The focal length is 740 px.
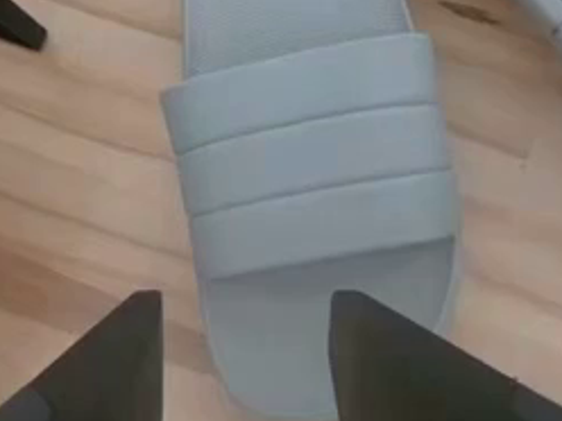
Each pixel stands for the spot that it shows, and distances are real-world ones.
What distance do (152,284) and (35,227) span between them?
62 millimetres

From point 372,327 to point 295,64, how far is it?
0.562 ft

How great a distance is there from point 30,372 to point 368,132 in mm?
179

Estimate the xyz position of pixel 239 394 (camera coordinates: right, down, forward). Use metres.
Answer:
(-0.016, 0.068, 0.272)

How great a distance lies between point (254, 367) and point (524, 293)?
0.355ft

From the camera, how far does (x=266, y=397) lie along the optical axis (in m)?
0.271

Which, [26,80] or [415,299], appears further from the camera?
[26,80]

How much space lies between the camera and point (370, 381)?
0.299 feet

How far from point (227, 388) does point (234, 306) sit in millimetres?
30

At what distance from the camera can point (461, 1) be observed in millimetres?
317

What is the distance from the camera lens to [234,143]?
25.4 cm

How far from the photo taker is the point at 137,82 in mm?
328

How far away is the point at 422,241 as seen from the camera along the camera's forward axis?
257mm

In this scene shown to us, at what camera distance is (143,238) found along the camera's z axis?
31.5cm

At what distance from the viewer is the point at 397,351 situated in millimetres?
85

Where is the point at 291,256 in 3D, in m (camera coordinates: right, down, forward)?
(0.003, 0.016, 0.255)

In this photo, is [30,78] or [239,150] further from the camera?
[30,78]

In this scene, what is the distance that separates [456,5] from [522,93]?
4.6 centimetres

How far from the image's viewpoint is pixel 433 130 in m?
0.260

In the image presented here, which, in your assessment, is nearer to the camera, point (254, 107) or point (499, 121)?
point (254, 107)

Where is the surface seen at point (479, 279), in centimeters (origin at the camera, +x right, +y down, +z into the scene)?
(7.6, 2.7, 29.8)
